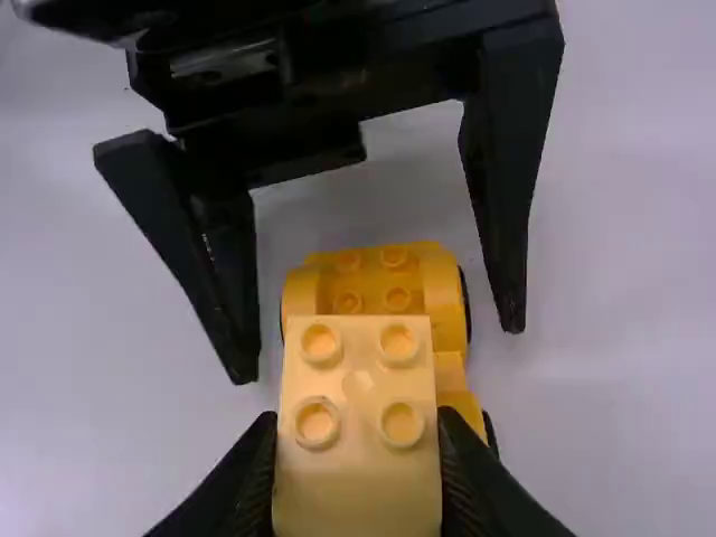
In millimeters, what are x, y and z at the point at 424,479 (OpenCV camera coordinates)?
(12, 39, 83)

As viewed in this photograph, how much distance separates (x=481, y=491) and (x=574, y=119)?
0.193m

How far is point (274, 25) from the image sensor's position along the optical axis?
0.107 metres

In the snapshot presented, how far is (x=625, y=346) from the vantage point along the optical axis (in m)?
0.145

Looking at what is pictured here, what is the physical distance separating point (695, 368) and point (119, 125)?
299 mm

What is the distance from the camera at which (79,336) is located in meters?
0.183

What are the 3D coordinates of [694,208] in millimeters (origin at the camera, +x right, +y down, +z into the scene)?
(129, -25, 168)

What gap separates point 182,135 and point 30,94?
240 mm

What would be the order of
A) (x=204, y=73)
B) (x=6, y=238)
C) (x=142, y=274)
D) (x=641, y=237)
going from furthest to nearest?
(x=6, y=238), (x=142, y=274), (x=641, y=237), (x=204, y=73)

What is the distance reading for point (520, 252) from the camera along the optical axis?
0.407ft

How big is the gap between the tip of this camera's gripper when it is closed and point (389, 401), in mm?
14

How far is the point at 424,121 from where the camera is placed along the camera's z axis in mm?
216

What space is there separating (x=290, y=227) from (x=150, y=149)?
0.084 metres

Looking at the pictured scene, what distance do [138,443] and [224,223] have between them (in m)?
0.085

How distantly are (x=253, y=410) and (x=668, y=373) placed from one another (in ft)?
0.454

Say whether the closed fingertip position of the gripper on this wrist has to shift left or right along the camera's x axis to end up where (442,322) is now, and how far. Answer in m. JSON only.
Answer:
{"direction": "right", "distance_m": 0.025}

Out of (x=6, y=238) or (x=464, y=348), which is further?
(x=6, y=238)

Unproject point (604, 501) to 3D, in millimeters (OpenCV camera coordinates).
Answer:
(70, 65, 124)

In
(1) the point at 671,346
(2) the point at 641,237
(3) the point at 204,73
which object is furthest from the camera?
(2) the point at 641,237

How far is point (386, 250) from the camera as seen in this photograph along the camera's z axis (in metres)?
0.151

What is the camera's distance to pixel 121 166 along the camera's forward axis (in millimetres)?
118

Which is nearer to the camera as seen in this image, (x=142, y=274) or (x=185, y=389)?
(x=185, y=389)

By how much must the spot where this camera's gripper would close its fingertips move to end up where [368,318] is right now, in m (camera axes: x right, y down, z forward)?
(0.001, -0.025, 0.003)

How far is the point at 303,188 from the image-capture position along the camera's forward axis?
206mm

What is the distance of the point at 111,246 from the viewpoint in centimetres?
20.7

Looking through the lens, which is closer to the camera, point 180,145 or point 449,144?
point 180,145

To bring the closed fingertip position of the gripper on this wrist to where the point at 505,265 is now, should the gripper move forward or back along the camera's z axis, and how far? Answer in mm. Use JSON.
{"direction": "forward", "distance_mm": 31}
